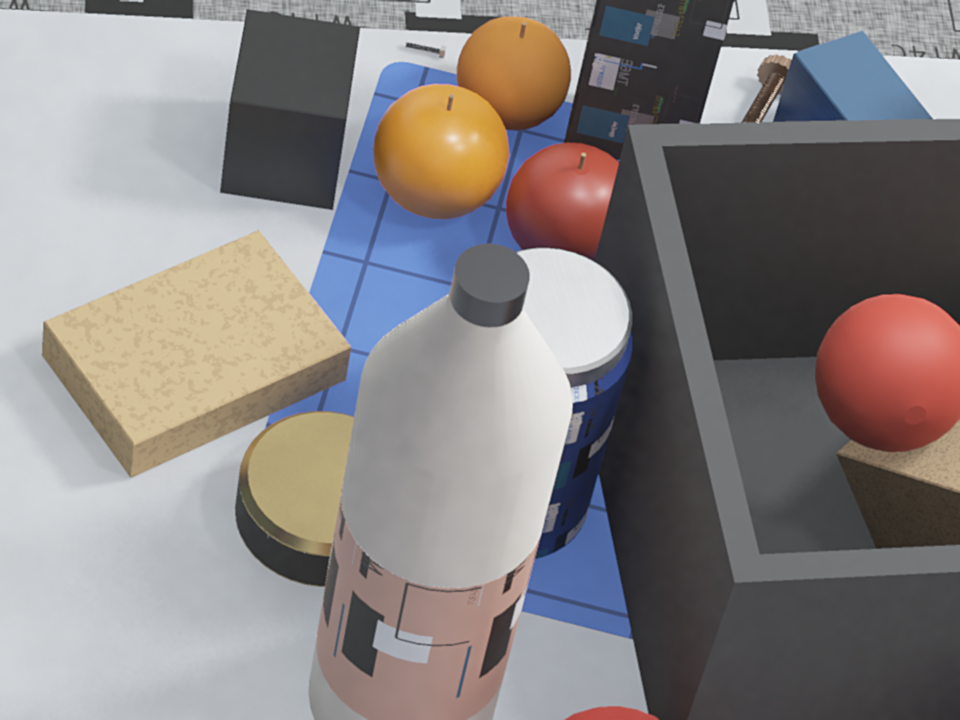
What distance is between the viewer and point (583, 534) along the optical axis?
1584 mm

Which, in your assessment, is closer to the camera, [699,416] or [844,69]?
[699,416]

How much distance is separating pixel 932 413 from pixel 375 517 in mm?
298

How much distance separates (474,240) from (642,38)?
0.147m

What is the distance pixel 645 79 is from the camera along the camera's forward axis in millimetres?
1646

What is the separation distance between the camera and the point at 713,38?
1.615m

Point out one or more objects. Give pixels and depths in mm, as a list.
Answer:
- bolt (770, 87): 1767 mm

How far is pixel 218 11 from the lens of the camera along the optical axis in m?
2.687

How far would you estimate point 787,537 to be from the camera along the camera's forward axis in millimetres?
1595

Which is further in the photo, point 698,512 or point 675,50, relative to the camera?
point 675,50

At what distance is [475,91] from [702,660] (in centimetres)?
40.9

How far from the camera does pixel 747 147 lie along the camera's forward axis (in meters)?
1.528

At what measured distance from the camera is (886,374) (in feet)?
4.888

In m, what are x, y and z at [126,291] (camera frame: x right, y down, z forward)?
(-0.175, -0.034, 1.602)

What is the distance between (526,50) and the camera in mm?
1704

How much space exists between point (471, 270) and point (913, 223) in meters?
0.390

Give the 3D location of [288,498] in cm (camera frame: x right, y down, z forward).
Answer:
(-9.1, 6.6, 153.0)

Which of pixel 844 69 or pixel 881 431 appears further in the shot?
pixel 844 69
